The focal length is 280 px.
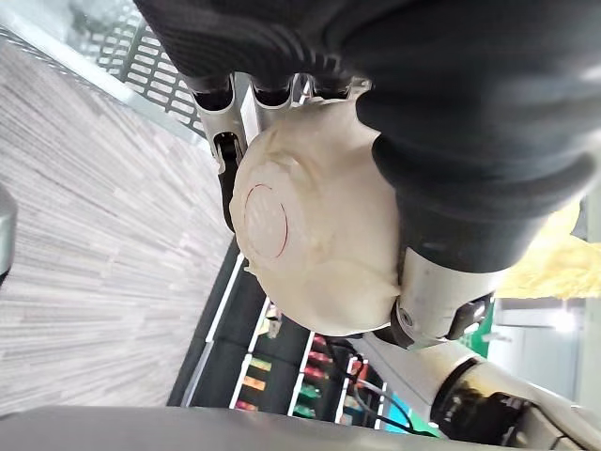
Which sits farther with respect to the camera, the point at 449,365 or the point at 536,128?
the point at 449,365

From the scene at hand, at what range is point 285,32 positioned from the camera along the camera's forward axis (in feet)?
0.210

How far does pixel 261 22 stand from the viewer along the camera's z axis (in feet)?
0.206

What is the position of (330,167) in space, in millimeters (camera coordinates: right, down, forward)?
(7, -21, 91)

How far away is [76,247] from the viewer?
802 mm

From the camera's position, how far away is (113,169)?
0.852 m

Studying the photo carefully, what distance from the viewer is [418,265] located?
3.24 inches

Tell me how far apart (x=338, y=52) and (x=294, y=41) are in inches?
0.54

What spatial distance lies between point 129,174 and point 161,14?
1.013 metres

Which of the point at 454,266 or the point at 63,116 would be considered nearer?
the point at 454,266

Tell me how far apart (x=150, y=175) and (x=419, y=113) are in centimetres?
113.6

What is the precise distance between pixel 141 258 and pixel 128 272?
68 millimetres

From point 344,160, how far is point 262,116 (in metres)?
0.054

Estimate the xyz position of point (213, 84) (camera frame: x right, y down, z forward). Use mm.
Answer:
(-34, -53, 101)

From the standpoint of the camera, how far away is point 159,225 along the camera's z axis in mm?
1119

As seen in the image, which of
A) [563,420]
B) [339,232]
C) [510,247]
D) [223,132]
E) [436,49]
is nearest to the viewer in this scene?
[436,49]

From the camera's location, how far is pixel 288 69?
8.3cm

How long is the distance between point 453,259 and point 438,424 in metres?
0.268

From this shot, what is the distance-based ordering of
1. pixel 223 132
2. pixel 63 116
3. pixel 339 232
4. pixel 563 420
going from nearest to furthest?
1. pixel 339 232
2. pixel 223 132
3. pixel 563 420
4. pixel 63 116

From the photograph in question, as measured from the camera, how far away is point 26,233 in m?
0.666

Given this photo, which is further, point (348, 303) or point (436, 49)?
point (348, 303)

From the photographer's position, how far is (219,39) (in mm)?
73

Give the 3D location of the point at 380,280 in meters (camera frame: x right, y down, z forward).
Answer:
(0.024, 0.016, 0.095)
